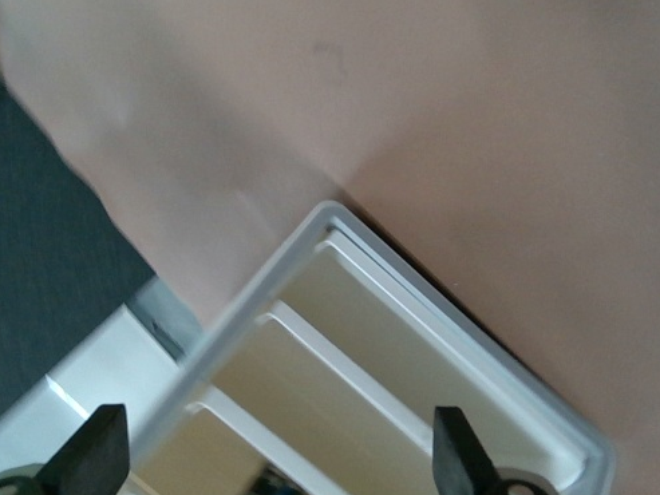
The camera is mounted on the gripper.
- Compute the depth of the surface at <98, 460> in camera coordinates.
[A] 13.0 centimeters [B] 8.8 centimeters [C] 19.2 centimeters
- [A]
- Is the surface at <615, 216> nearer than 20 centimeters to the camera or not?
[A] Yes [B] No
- [B]
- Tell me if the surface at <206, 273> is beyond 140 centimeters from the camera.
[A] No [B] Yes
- [A]
